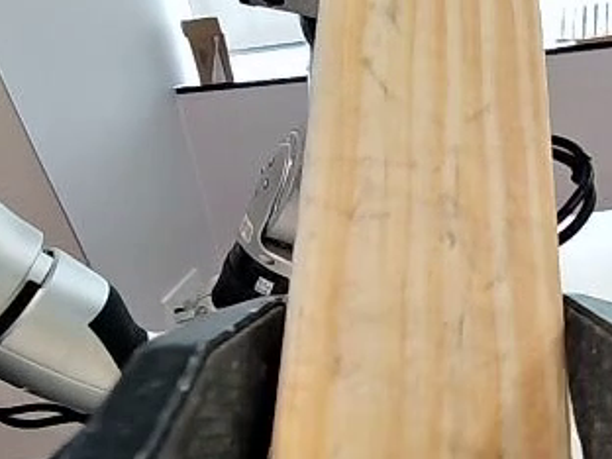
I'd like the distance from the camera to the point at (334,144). 10.0 centimeters
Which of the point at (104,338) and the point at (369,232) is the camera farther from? the point at (104,338)
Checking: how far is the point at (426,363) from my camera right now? 8.1 centimeters
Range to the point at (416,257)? 8.9 centimeters
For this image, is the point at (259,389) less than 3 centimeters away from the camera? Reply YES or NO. NO
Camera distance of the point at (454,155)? 9.6 centimeters
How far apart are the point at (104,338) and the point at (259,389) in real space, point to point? 32.1 centimeters
